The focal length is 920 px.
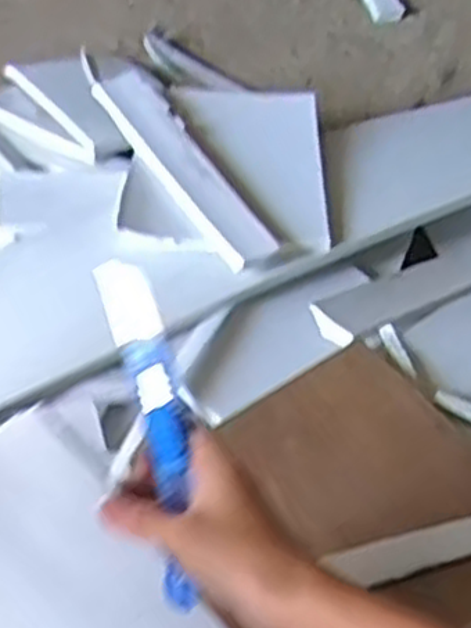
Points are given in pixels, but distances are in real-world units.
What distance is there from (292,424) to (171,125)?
13.90 inches

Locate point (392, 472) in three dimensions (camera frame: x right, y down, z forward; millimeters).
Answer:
(118, 118, 688)

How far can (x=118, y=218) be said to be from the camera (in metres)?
0.831

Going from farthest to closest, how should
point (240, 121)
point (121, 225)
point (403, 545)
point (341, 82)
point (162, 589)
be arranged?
point (341, 82) > point (240, 121) > point (121, 225) > point (403, 545) > point (162, 589)

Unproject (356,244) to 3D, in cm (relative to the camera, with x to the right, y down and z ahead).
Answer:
(10.9, -6.2, 85.3)

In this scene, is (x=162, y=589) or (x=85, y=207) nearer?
(x=162, y=589)

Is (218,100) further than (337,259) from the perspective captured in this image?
Yes

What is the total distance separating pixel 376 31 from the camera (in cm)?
122.3

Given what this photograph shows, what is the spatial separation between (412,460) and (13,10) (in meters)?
0.832

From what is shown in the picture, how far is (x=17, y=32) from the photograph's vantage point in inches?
46.60

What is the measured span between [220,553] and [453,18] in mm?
986

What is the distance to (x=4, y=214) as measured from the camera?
0.869 meters

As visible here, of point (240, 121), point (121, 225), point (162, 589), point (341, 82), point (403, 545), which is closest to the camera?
point (162, 589)

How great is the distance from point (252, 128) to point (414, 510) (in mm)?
428

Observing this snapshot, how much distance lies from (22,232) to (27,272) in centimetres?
4.6

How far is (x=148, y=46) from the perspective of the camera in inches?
44.57

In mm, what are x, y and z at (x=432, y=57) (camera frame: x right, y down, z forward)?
(241, -312, 1184)

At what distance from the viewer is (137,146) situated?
901mm

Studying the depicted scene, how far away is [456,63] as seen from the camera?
3.848ft

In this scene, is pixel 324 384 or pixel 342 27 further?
pixel 342 27

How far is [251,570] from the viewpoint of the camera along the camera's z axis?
38.9cm

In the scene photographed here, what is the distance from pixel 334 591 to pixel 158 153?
23.06 inches

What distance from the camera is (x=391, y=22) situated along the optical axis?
1225 mm
